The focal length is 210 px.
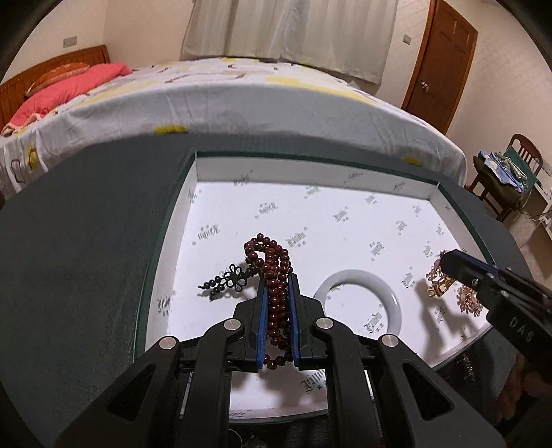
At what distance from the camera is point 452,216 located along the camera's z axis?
221 mm

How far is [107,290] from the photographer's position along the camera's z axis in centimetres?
11.9

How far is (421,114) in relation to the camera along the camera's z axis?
1.609 meters

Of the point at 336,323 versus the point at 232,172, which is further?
the point at 232,172

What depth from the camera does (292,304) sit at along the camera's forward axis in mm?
89

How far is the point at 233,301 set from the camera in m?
0.131

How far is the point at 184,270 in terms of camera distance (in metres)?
0.140

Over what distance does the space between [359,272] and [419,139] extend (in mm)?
468

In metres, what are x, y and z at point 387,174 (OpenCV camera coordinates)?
(0.135, -0.069, 0.231)

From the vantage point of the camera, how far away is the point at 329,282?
150 mm

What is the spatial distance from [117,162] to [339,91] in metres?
0.491

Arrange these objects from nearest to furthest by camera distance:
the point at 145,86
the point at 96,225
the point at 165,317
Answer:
the point at 165,317
the point at 96,225
the point at 145,86

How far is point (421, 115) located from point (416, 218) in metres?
2.270

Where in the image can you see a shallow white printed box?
(345,221)

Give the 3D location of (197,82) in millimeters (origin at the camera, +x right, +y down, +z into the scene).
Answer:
(-172, -314, 345)

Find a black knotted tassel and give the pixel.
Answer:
(234, 281)

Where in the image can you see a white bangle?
(358, 300)

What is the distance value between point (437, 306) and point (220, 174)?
25.1 cm

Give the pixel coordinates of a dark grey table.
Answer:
(86, 241)

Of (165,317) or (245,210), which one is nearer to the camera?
(165,317)

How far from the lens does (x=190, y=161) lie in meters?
0.182
